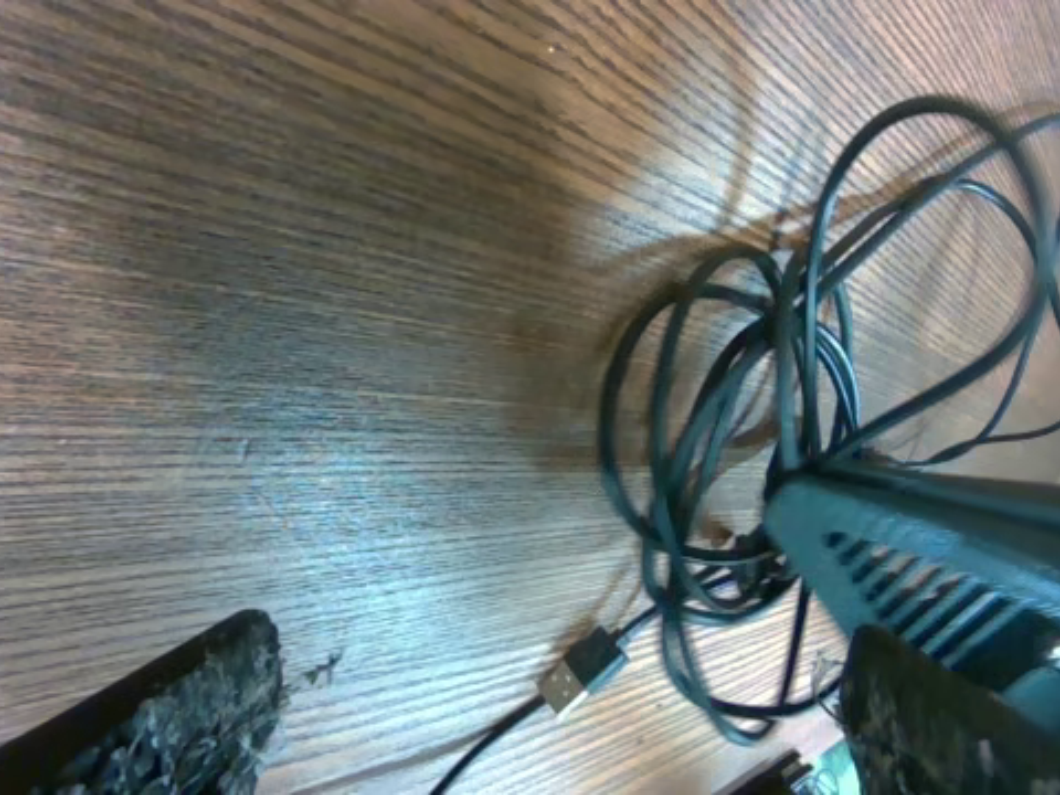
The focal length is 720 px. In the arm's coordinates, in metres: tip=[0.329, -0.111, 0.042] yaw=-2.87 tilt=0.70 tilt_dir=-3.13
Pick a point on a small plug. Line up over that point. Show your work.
Small plug: pixel (592, 661)
Spot straight below the gripper: (368, 437)
Gap right in the picture ≈ 0.058 m
Gap up in the picture ≈ -0.120 m
Picture right, in the arm's axes = (cos(yaw), sin(yaw)) = (cos(-2.87), sin(-2.87)) = (-0.963, -0.268)
Picture up, in the arm's axes = (-sin(yaw), cos(yaw)) = (0.268, -0.963)
Move = gap right × picture right + gap up × picture up = 0.058 × (-0.963, -0.268) + (-0.120) × (0.268, -0.963) = (-0.088, 0.100) m
New position = tip + move = (0.329, -0.111) + (-0.088, 0.100) = (0.241, -0.011) m
Length of the move = √((-0.088)² + 0.100²) = 0.133 m
Already lined up (within 0.02 m)? 0.133 ≥ 0.02, so no
